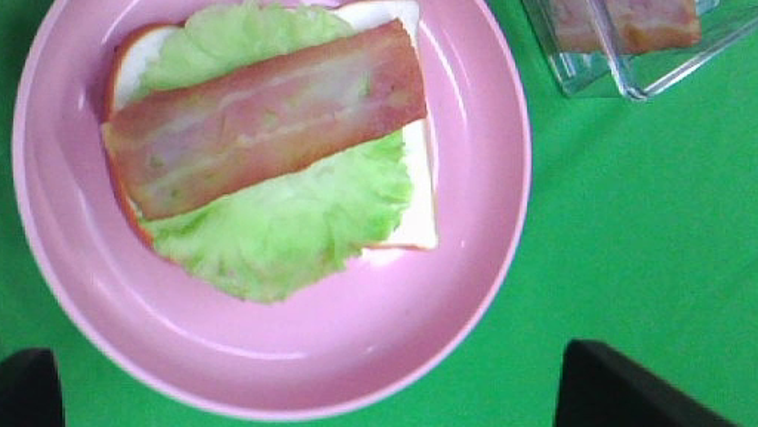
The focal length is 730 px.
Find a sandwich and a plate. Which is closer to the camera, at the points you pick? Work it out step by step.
Sandwich: at (267, 126), depth ≈ 27.7 cm
Plate: at (326, 352), depth ≈ 31.0 cm
Compare the depths: 27.7 < 31.0
Answer: sandwich
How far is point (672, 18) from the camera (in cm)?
27.9
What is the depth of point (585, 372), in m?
0.110
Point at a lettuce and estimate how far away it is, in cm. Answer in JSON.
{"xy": [289, 230], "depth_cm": 28.7}
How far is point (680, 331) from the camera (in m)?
0.396
